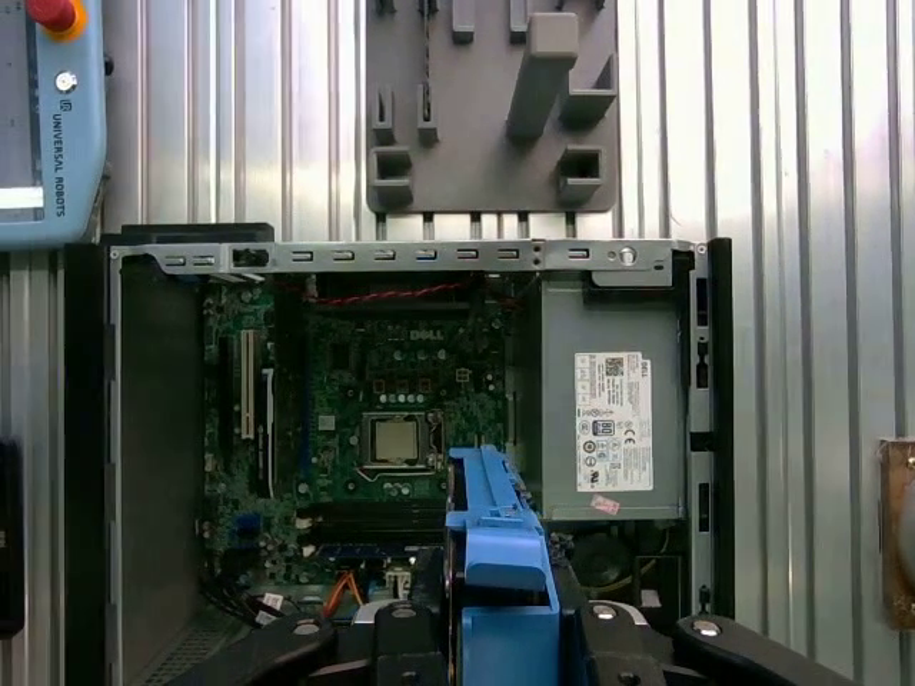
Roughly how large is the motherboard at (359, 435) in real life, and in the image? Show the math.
Real size ≈ 24.2 cm
Edge pixels: (204, 433), (505, 437)
Apparent size = √((505 - 204)² + (437 - 433)²) = 301 px
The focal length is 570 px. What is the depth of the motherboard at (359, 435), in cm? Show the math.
Depth = focal length · real size / apparent size = 570 · 24.2 / 301 = 45.8 cm
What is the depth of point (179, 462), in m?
0.406
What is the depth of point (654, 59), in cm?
47.7
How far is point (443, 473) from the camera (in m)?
0.455
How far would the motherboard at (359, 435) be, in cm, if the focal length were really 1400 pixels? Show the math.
Depth = focal length · real size / apparent size = 1400 · 24.2 / 301 = 112.6 cm
